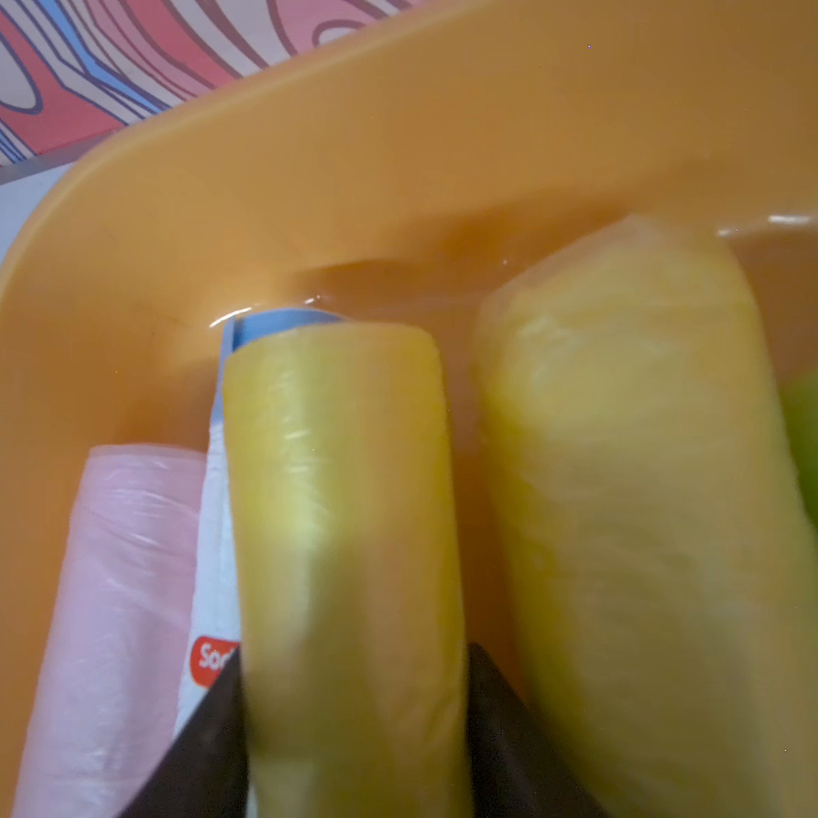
How far do the fingertips need to slide left or right to match up with the yellow plastic trash-bag roll at 688,660 (cm)? Format: JSON Count right as positive. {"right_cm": 5.0}
Which vertical way does the arm shift, in its camera's picture, to aim straight at the yellow plastic trash-bag roll at 688,660? Format: JSON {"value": "up"}
